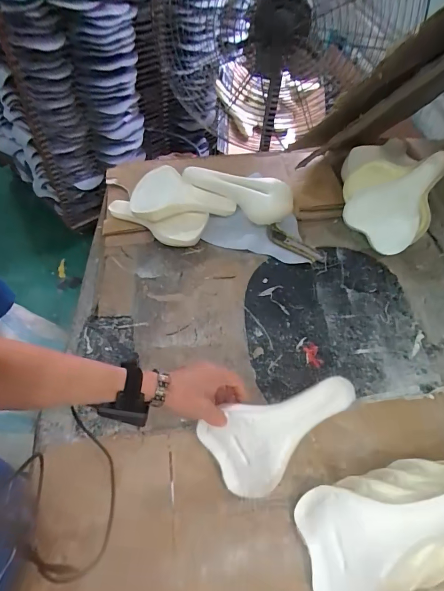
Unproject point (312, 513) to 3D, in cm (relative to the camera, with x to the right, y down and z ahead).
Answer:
(13.1, 31.6, 52.6)

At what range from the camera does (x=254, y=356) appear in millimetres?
698

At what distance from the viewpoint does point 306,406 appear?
511 millimetres

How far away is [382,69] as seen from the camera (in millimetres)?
682

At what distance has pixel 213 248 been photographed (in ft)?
2.805

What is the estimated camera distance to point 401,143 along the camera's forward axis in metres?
0.994

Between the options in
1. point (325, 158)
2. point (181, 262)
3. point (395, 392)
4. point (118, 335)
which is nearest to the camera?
point (395, 392)

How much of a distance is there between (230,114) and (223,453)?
3.519 feet

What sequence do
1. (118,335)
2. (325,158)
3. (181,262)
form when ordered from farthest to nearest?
(325,158) > (181,262) > (118,335)

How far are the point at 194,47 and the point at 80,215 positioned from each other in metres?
0.967

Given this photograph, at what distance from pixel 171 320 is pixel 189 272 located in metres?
0.125

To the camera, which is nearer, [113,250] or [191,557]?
[191,557]

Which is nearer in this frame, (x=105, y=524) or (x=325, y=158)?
(x=105, y=524)

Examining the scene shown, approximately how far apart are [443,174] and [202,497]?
820 mm

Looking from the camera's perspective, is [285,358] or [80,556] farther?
[285,358]

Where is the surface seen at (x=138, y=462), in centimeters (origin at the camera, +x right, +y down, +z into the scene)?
(-13.8, 27.7, 60.2)

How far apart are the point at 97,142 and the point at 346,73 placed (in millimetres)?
1079

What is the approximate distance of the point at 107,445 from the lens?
0.619m

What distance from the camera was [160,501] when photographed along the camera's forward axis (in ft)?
1.897

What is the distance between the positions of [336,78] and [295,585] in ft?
4.536

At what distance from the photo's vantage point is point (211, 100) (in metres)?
1.355

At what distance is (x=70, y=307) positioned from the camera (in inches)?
68.52

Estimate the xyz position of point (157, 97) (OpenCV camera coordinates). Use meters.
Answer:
(-0.304, -0.936, 1.721)
